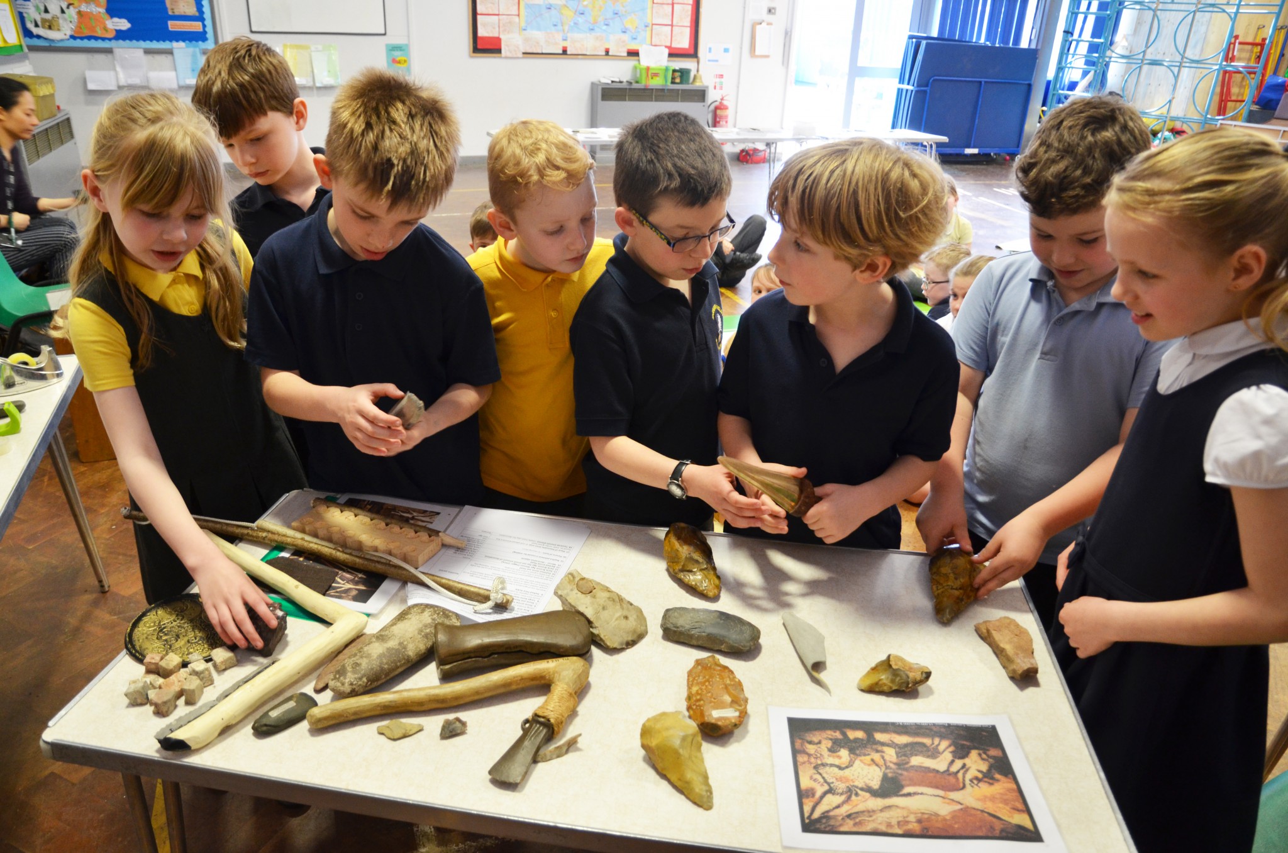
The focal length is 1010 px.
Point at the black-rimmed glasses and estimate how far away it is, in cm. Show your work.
Location: (687, 241)
Endpoints: (631, 214), (732, 229)
Span in pixels = √((732 - 631)² + (229 - 214)²) = 102 px
True span ≈ 12.0 cm
Depth = focal length · true span / span in pixels = 1010 · 12.0 / 102 = 118.8 cm
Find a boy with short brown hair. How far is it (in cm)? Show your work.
Location: (1044, 362)
Endpoints: (987, 594), (1099, 95)
Span in pixels = √((1099 - 987)² + (594 - 95)²) = 511 px
True span ≈ 61.7 cm
Depth = focal length · true span / span in pixels = 1010 · 61.7 / 511 = 122.0 cm
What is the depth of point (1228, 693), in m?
1.024
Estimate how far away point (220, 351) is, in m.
1.276
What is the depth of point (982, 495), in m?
1.337
